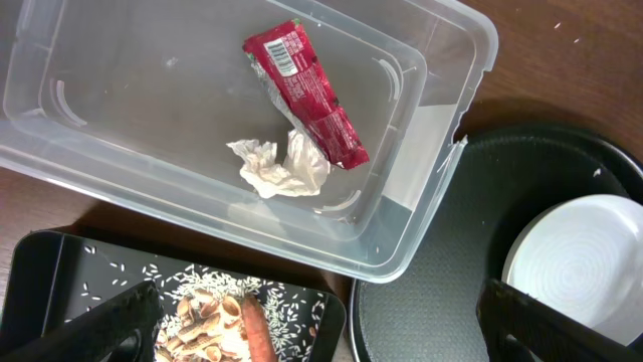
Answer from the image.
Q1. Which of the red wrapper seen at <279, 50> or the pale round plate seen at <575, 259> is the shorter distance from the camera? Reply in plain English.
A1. The red wrapper sits closer.

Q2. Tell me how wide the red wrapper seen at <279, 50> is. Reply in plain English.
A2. Best guess: 44 mm.

